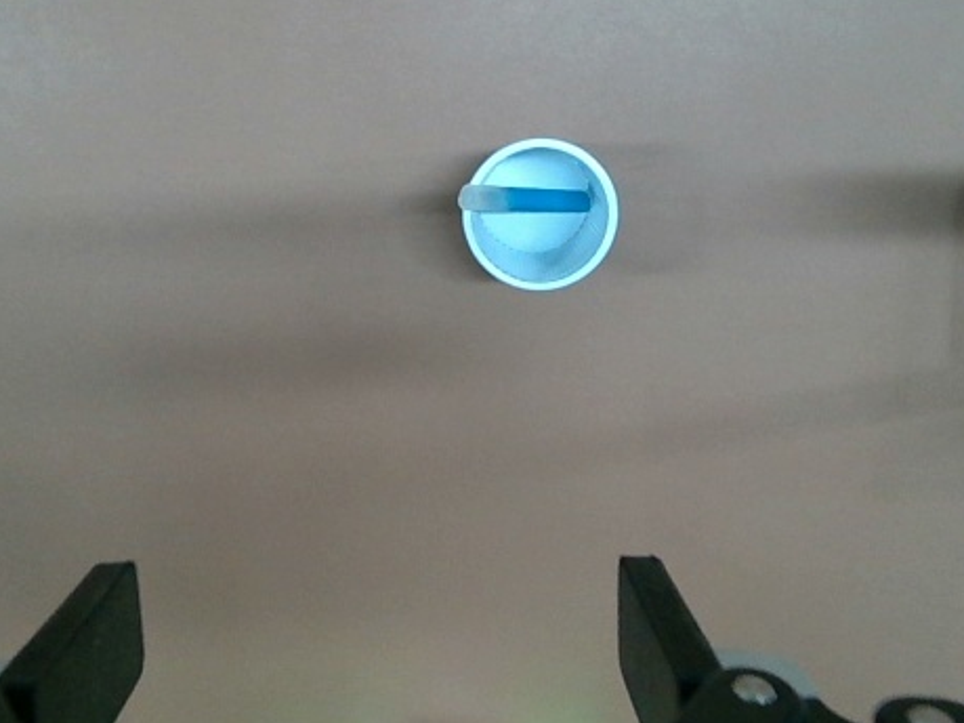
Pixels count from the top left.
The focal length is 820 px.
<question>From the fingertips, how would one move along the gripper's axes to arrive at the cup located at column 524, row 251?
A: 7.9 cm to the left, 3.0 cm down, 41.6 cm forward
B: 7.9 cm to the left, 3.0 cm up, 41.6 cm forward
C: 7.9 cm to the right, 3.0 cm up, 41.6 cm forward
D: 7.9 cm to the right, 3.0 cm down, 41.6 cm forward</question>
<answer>C</answer>
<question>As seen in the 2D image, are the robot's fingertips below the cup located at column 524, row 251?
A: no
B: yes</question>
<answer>B</answer>
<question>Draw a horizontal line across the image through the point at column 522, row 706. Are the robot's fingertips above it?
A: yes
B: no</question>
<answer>A</answer>
